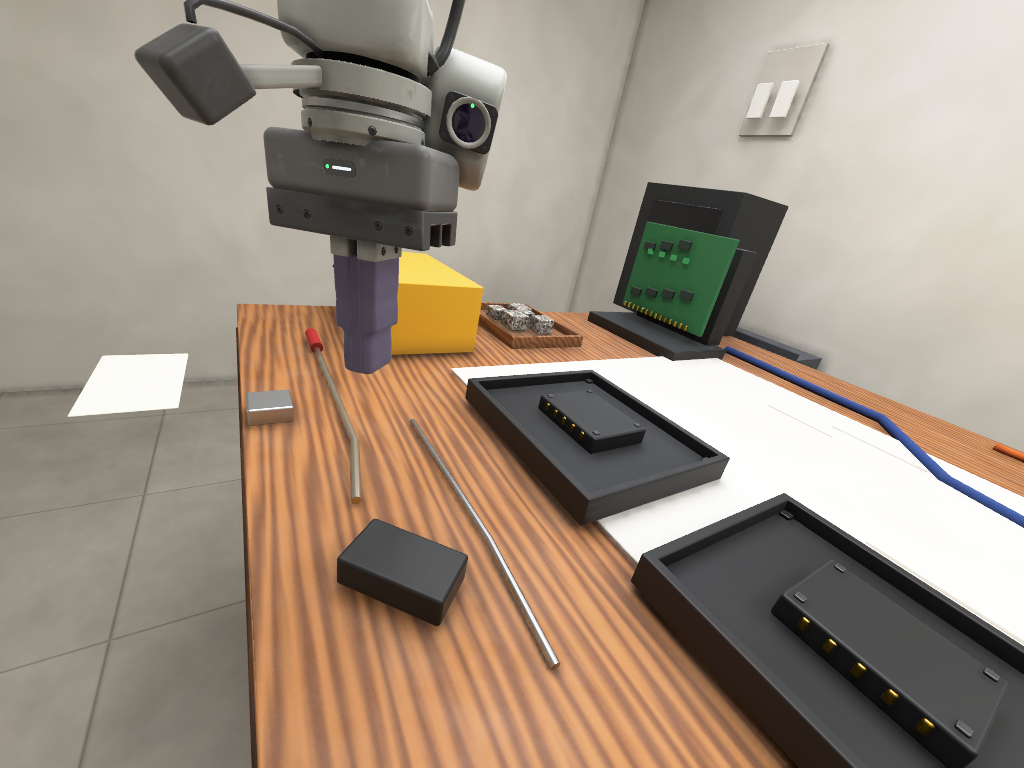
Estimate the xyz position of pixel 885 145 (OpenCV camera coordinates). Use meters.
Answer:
(1.283, -0.819, 1.422)

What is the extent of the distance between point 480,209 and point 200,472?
1.734 m

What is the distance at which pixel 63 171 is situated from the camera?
142.1 centimetres

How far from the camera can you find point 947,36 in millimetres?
1283

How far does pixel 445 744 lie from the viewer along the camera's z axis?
0.245 m

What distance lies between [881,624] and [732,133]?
83.77 inches

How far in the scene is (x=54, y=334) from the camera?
159.2 centimetres

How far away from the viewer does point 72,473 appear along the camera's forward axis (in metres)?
1.304

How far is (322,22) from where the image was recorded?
0.600 feet

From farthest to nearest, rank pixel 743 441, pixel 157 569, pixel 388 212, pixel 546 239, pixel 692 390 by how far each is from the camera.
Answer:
pixel 546 239
pixel 157 569
pixel 692 390
pixel 743 441
pixel 388 212

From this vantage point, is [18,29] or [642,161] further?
[642,161]

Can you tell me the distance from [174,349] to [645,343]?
1.965 meters

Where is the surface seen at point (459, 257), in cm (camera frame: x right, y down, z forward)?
(-29.0, -70.0, 229.1)

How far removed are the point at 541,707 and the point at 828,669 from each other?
8.61 inches

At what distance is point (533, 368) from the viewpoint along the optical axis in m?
0.795

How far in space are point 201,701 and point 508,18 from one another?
2.623 m

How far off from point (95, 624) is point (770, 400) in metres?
1.573

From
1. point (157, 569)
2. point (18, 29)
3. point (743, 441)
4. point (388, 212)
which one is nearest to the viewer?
point (388, 212)

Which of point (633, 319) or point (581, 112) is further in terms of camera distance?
point (581, 112)

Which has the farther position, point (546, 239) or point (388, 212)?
point (546, 239)

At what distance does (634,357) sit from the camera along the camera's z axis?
3.283 feet

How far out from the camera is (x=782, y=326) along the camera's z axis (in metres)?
1.736

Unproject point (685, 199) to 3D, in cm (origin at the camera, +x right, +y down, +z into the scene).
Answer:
(53.8, -57.2, 128.3)
